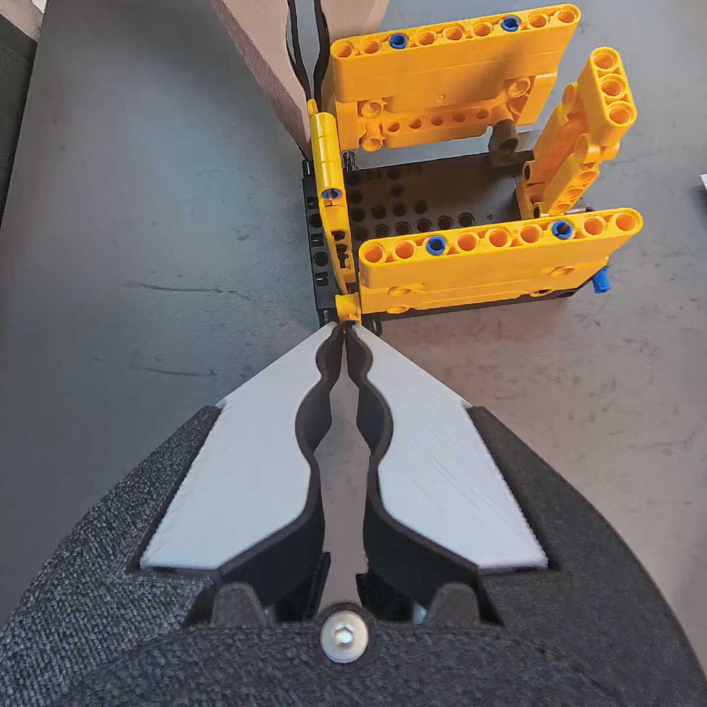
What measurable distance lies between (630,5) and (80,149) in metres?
0.28

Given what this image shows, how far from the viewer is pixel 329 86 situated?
0.14 meters

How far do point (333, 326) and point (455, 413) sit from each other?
0.180 feet

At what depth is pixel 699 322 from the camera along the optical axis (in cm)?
17.5

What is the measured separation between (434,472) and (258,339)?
11.9 centimetres

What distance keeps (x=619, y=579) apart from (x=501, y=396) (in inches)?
4.43

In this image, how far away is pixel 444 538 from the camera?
0.219ft

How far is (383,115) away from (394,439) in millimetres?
114

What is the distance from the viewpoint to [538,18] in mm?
126

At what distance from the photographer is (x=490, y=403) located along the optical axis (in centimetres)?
17.0

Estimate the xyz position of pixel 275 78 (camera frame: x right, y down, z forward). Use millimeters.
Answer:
(-26, -89, 140)

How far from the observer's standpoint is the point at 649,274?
0.18 meters

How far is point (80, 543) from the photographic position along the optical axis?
6.5 centimetres

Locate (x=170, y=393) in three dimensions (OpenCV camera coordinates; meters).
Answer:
(-0.076, 0.017, 0.176)

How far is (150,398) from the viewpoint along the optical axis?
6.91 inches

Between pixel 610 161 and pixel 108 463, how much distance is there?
0.829 feet

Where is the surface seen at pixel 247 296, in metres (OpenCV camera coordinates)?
(-0.046, -0.024, 0.185)

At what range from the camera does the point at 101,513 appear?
6.9 cm
